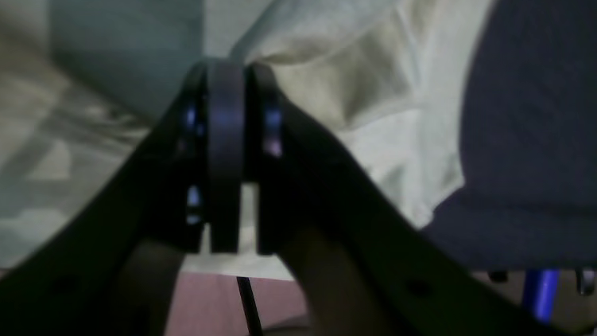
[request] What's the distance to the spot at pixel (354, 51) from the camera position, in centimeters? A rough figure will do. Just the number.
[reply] 18
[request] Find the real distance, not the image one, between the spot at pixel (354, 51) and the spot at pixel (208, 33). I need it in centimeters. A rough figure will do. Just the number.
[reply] 6
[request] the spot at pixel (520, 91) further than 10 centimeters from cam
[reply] Yes.
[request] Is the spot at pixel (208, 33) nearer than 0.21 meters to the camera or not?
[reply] Yes.
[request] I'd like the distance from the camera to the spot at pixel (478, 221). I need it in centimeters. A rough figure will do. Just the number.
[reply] 27
